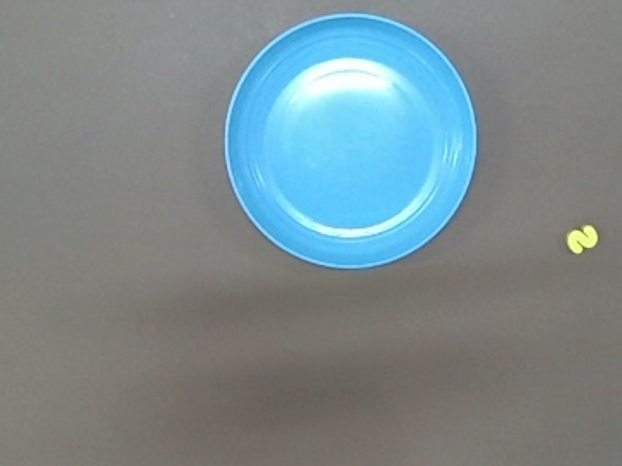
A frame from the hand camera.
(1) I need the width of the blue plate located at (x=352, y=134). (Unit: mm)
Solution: I'd say 196 millimetres.
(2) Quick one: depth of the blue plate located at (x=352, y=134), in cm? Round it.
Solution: Approximately 54 centimetres.
